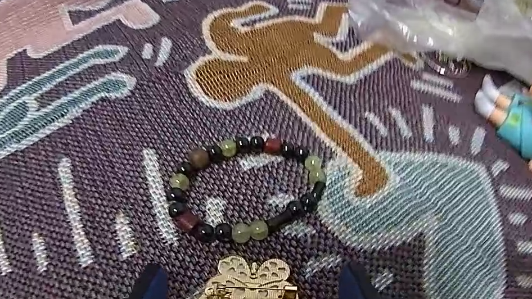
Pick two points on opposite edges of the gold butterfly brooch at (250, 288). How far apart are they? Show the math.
Actual size ≈ 3.6 cm
Edge pixels: (205, 285), (297, 293)
Size in pixels = √((297 - 205)² + (293 - 285)²) = 92 px
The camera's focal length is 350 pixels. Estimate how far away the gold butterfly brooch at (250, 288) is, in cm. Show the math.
Depth = focal length · actual size / size in pixels = 350 · 3.6 / 92 = 13.7 cm
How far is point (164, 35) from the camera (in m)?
0.231
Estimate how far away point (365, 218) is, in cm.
15.4
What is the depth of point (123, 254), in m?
0.136
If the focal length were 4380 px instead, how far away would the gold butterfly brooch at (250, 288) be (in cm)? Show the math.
Depth = focal length · actual size / size in pixels = 4380 · 3.6 / 92 = 171.4 cm
